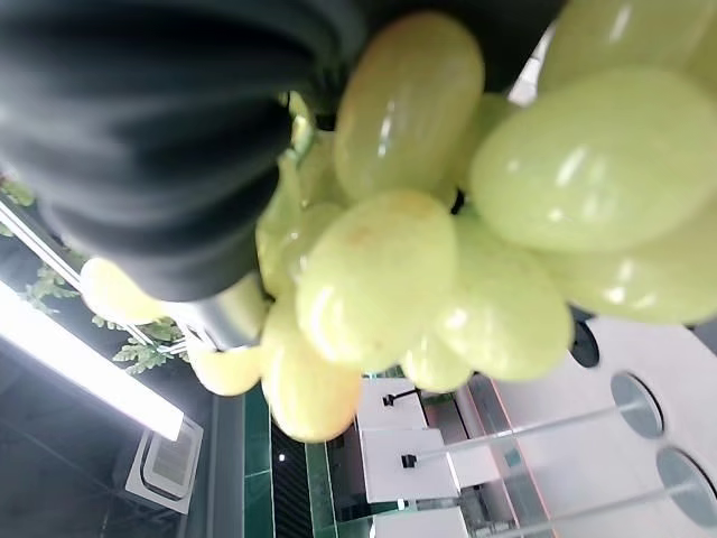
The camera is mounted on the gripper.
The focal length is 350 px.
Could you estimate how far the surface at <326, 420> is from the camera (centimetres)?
9.3 centimetres
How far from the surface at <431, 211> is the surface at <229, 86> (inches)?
1.6 inches
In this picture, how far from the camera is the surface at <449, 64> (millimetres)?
65 millimetres
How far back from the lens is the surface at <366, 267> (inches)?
2.6 inches
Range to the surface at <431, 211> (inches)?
2.7 inches
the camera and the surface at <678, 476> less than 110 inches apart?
yep
